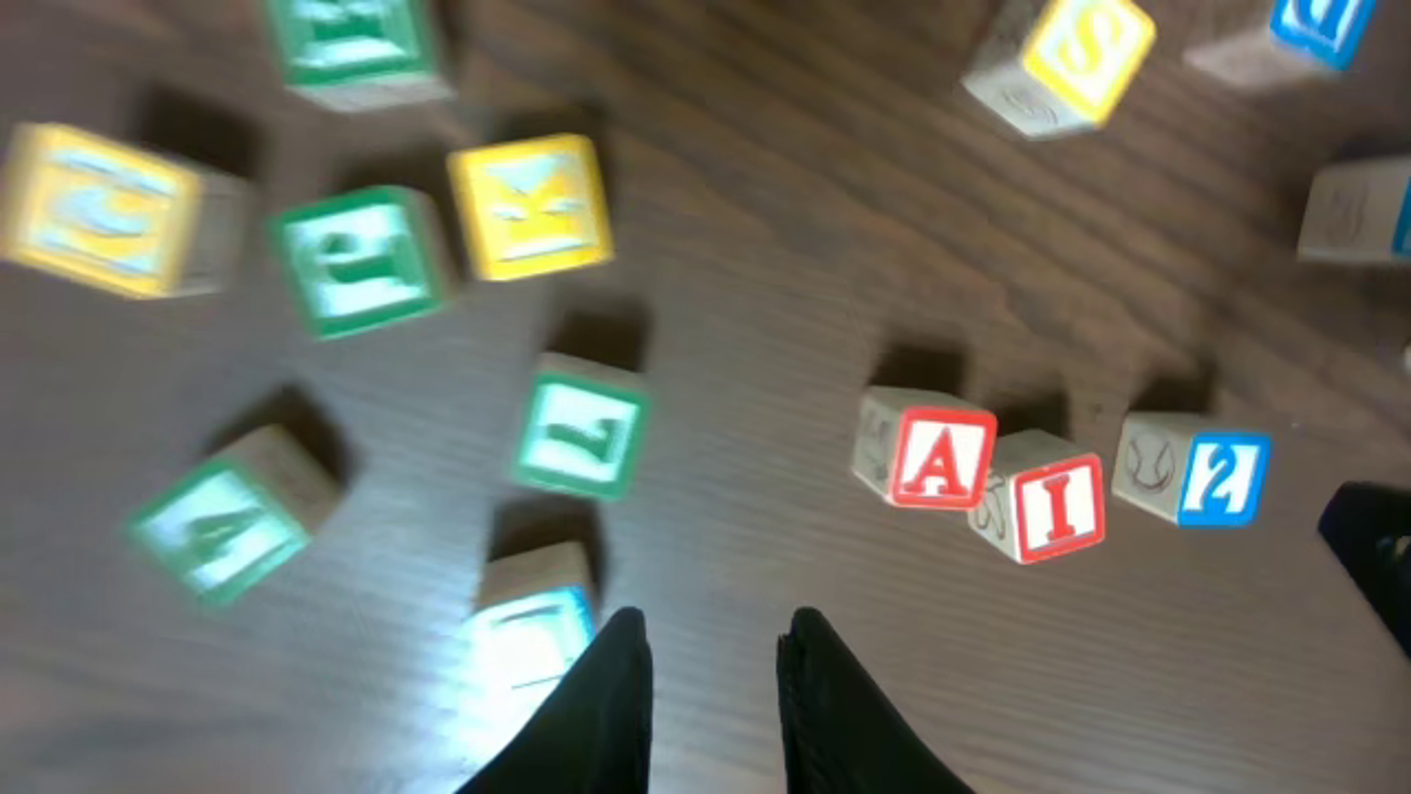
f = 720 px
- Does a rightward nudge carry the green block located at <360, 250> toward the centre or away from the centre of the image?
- Toward the centre.
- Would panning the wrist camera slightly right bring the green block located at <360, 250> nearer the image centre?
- No.
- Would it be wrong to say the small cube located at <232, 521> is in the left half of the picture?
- No.
